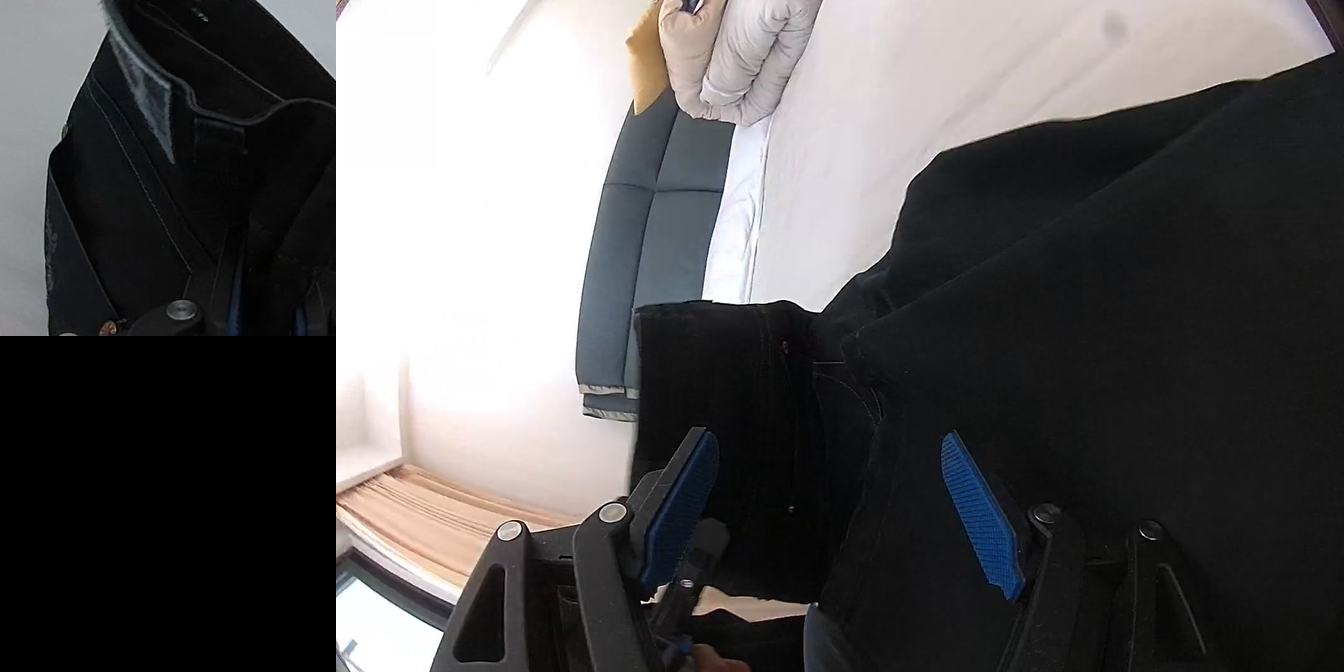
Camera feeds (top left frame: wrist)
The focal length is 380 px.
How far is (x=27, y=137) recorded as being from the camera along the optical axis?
0.992ft

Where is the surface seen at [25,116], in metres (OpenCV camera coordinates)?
(-0.129, -0.043, 0.321)

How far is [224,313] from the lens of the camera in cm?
7.9

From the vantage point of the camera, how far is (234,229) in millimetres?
101

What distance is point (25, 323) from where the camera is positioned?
0.191 metres

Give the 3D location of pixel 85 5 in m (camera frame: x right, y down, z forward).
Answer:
(-0.131, -0.232, 0.520)

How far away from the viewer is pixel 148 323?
76 mm

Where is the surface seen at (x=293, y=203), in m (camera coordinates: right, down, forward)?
(0.029, 0.009, 0.086)

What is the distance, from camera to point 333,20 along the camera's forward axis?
1.883 ft

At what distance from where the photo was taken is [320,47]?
476 millimetres

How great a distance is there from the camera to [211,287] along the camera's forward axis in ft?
0.290

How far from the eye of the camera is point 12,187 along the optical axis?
26.2 cm
